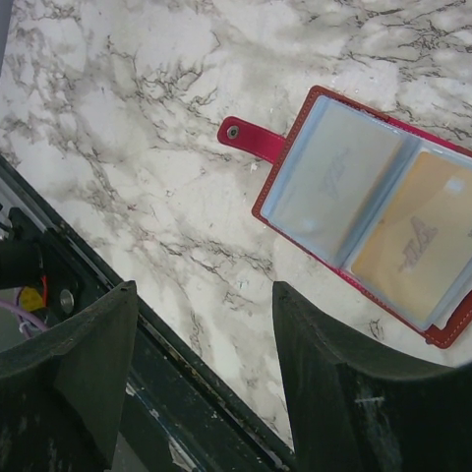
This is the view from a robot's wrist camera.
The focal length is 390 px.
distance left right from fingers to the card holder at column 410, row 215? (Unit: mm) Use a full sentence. The sideways correction needed to align the end effector with the card holder at column 410, row 215 is 119 millimeters right.
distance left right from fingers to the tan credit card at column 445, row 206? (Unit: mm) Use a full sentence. The sideways correction needed to align the end effector with the tan credit card at column 445, row 206 is 133 millimeters right.
